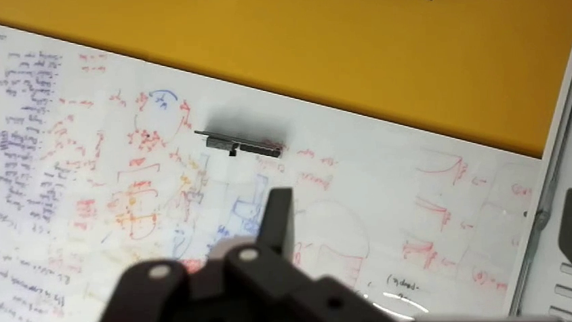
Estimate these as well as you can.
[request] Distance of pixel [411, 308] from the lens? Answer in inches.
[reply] About 60.4 in.
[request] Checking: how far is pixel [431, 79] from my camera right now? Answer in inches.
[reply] About 61.9 in.
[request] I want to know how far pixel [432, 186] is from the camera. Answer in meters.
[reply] About 1.523 m.
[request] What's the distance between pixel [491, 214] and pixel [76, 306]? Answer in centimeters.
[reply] About 160.7 cm.
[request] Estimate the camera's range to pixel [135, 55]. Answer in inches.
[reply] About 82.2 in.
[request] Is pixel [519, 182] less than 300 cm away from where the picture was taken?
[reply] Yep.
